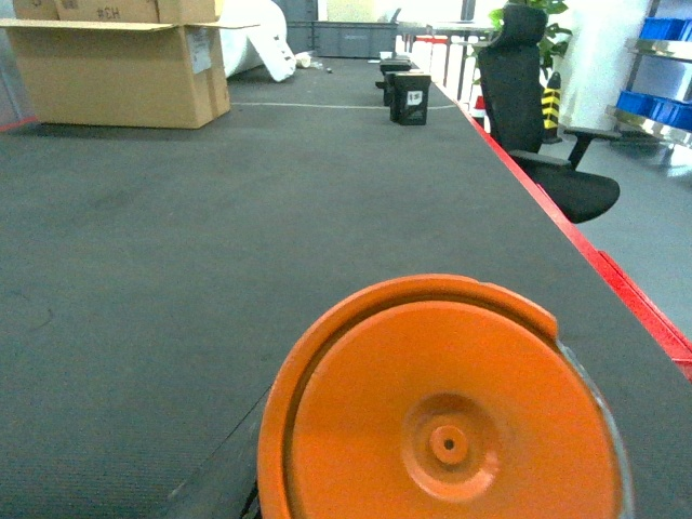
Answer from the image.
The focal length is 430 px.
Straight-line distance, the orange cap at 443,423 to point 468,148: 107.3 centimetres.
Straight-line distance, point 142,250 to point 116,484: 35.9 centimetres.
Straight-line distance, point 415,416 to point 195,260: 55.2 centimetres.
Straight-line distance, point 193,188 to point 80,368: 46.5 centimetres.
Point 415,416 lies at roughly 6.9 centimetres from the camera.
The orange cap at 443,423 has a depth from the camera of 6.9 centimetres.
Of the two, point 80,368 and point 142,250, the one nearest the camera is point 80,368.
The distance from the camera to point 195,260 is 57.4 centimetres.
